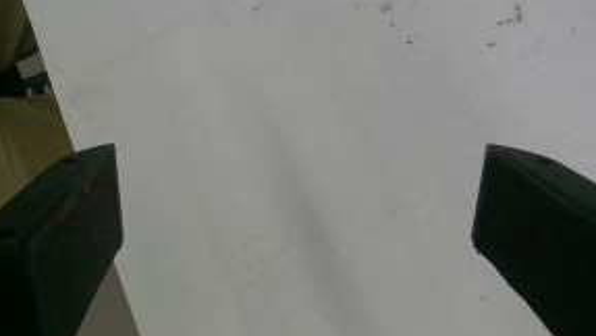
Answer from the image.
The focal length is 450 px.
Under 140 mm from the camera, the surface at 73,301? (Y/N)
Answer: Y.
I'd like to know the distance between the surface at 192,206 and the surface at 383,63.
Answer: 123 mm.
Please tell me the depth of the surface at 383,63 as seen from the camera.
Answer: 237 mm.
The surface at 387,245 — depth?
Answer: 229 mm.
